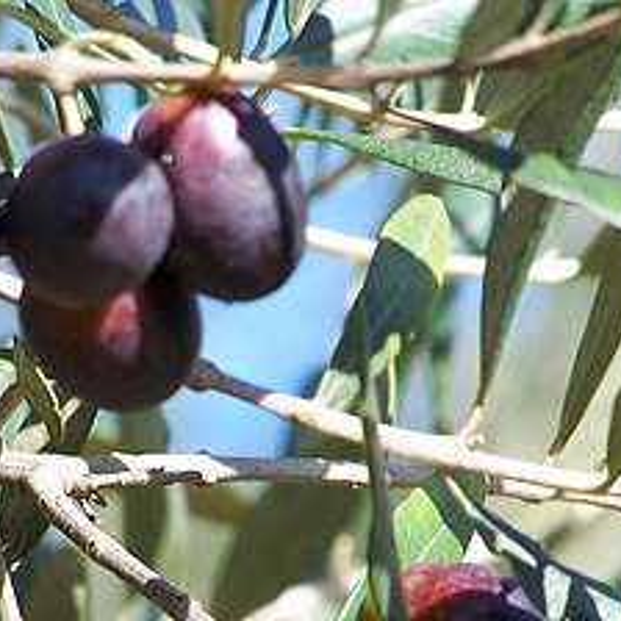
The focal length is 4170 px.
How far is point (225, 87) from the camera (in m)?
0.44
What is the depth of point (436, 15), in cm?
46.1
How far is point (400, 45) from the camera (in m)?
0.46
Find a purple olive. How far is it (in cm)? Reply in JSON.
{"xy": [225, 192], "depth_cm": 43.1}
